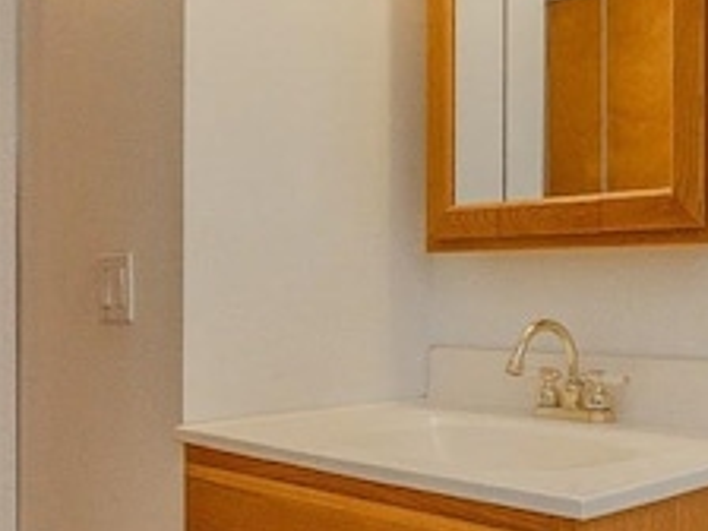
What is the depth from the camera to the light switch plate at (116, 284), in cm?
173.3
